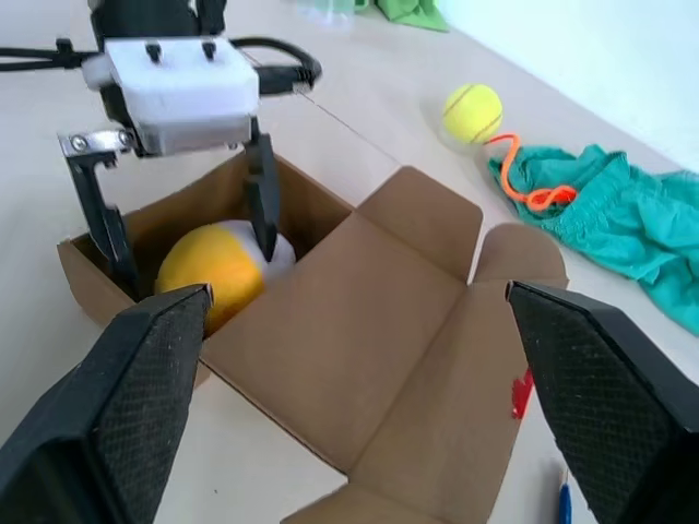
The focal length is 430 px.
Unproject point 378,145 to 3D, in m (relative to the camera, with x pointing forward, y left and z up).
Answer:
(0.450, -0.037, 0.120)

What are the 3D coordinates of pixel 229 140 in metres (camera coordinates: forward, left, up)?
(0.179, 0.047, 0.050)

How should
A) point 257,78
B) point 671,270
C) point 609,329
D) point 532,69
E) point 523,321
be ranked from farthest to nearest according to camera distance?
point 532,69 → point 671,270 → point 257,78 → point 523,321 → point 609,329

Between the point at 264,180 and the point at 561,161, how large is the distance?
0.37 m

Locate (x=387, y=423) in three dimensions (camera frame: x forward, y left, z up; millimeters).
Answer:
(194, -20, -74)

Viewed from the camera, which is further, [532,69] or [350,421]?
[532,69]

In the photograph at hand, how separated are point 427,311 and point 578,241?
0.847ft

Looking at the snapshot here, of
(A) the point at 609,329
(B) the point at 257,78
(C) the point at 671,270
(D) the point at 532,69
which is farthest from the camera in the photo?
(D) the point at 532,69

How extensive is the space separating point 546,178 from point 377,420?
0.36m

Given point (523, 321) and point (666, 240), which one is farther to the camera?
point (666, 240)

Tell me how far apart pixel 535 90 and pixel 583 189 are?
0.32 metres

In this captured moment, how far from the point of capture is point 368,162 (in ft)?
1.41

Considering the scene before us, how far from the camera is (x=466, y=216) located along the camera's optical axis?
0.27 metres

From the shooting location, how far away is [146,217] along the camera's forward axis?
23.3 cm

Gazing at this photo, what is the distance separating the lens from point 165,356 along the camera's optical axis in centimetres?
7.6

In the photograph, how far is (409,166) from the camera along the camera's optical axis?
0.27 m

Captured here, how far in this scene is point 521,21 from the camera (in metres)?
0.68

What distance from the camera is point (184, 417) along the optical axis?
0.286ft

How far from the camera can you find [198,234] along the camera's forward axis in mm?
236

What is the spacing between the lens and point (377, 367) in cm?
21.3

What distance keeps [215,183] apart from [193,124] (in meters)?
0.10

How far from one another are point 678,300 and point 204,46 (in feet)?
1.52

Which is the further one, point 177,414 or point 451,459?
point 451,459
